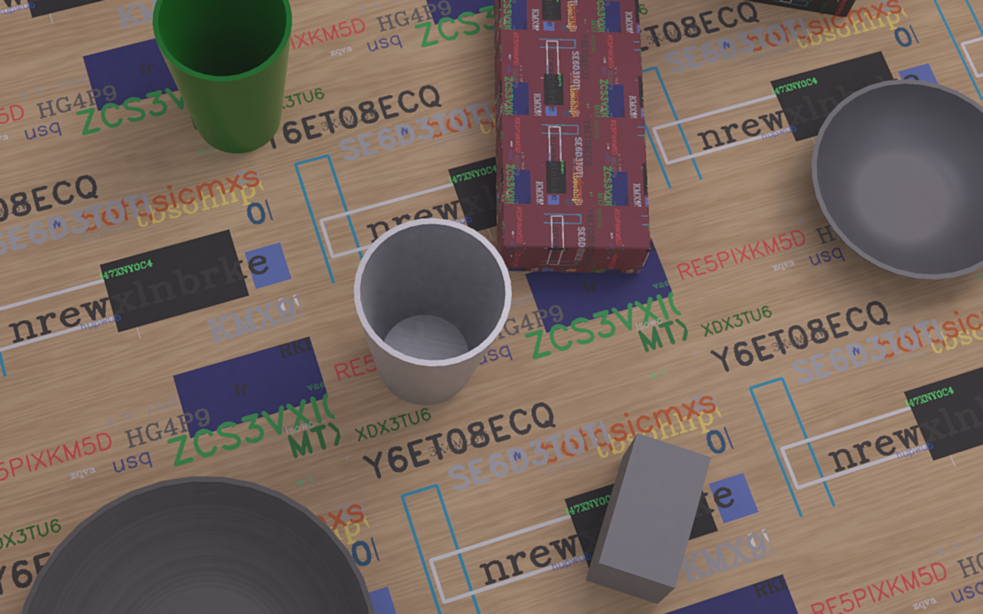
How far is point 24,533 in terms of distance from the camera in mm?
873

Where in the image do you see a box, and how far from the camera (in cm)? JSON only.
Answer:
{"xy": [570, 136], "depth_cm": 93.5}

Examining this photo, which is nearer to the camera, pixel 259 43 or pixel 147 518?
pixel 147 518

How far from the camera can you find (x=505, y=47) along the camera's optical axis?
0.951 metres

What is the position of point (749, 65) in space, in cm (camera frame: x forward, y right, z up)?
(100.5, 16.3, 15.2)

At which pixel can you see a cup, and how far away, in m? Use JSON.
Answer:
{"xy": [431, 306], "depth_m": 0.918}

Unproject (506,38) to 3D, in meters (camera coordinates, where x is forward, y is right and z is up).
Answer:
(0.953, 0.009, 0.160)

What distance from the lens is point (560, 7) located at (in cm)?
96.3

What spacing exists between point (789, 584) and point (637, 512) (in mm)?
112

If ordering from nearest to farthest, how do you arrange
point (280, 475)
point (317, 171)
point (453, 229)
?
point (453, 229)
point (280, 475)
point (317, 171)

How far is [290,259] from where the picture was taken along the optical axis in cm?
93.8

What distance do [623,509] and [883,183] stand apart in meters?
0.283

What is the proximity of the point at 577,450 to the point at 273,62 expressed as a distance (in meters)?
0.276

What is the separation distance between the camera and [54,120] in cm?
95.6

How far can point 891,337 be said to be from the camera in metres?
0.951

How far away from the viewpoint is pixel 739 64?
1005mm

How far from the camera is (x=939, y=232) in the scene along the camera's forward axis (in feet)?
3.188

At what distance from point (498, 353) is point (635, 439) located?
0.356 feet

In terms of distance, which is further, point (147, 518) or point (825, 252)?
point (825, 252)
